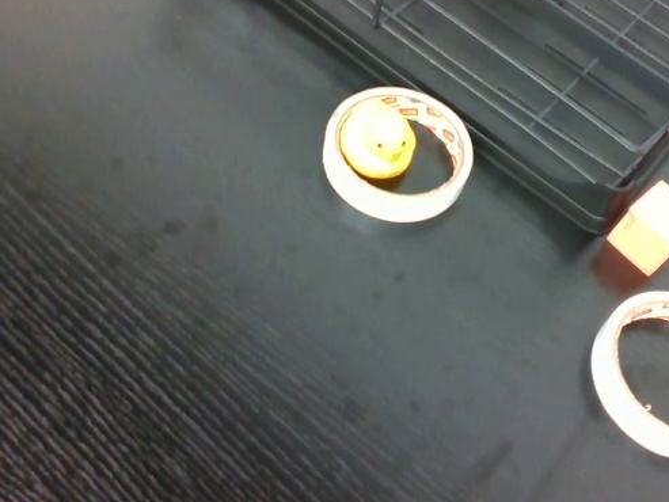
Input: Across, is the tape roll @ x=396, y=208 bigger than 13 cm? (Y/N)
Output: N
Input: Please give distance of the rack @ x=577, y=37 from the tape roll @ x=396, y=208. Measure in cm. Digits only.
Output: 14.2
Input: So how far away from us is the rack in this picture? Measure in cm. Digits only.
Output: 44.7
